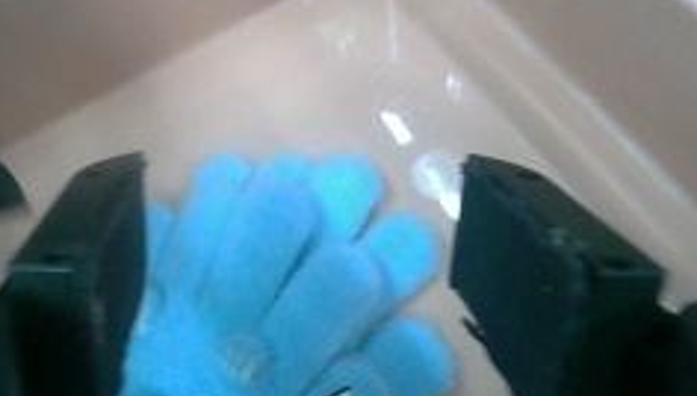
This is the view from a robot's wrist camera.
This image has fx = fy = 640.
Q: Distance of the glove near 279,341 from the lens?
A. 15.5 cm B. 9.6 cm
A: A
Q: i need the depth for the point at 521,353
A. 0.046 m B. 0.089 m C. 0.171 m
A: B
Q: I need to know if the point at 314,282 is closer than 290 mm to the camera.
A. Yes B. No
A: A
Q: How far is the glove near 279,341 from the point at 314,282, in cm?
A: 1.8 cm
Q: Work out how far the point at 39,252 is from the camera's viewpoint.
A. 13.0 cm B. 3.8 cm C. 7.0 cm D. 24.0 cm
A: C
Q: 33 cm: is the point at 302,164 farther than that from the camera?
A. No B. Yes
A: A
